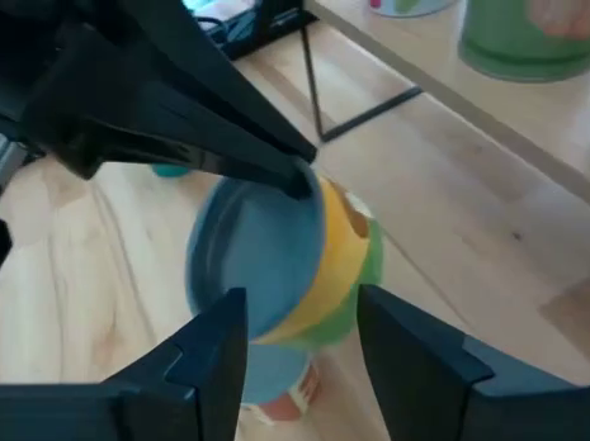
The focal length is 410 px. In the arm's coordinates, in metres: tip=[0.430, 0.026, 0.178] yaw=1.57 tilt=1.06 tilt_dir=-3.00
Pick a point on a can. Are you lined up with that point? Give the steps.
Can: pixel (278, 260)
Where the gripper would land if lowered vertically: (311, 330)
Gap right in the picture ≈ -0.009 m
Gap up in the picture ≈ 0.027 m
Picture right, in the arm's axes = (cos(yaw), sin(yaw)) = (cos(1.57), sin(1.57)) = (0.001, 1.000)
Picture up, in the arm's axes = (-sin(yaw), cos(yaw)) = (-1.000, 0.001)
Move = gap right * picture right + gap up * picture up = -0.009 * (0.001, 1.000) + 0.027 * (-1.000, 0.001) = (-0.027, -0.009) m
New position = tip + move = (0.430, 0.026) + (-0.027, -0.009) = (0.403, 0.017) m
Length of the move = sqrt((-0.027)^2 + (-0.009)^2) = 0.028 m
Lined up (within 0.02 m)? 0.028 >= 0.02, so no
